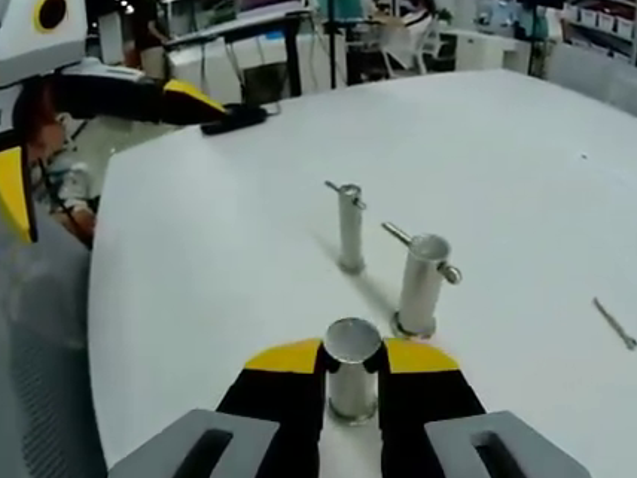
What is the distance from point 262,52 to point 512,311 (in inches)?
81.92

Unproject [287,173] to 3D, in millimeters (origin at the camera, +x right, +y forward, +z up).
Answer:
(-33, 331, 69)

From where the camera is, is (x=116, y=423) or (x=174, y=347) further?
(x=174, y=347)

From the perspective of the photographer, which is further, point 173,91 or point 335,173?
point 335,173

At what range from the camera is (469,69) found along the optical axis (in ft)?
9.280

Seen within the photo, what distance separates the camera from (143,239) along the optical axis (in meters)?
0.261

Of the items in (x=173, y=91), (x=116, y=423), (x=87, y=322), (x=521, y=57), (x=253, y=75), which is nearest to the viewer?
(x=116, y=423)

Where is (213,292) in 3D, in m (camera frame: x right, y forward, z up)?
(-0.073, 0.210, -0.038)

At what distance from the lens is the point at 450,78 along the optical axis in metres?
0.681

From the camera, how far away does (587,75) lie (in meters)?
0.627

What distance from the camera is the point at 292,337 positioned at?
7.04 inches

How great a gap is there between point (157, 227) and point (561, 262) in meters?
0.352

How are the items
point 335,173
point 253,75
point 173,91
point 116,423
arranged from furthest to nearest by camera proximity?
point 253,75 → point 335,173 → point 173,91 → point 116,423

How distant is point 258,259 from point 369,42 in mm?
2527

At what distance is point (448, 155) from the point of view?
0.340 metres

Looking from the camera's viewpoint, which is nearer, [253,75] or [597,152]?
[597,152]

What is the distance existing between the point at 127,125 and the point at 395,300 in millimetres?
217

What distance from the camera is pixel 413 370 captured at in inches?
3.48

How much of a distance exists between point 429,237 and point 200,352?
14.4 cm

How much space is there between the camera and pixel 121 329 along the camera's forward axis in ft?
0.602

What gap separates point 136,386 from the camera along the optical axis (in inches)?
5.96

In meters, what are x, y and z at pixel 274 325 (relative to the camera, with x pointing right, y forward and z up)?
(-0.027, 0.186, -0.053)

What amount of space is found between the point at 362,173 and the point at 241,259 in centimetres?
15.8
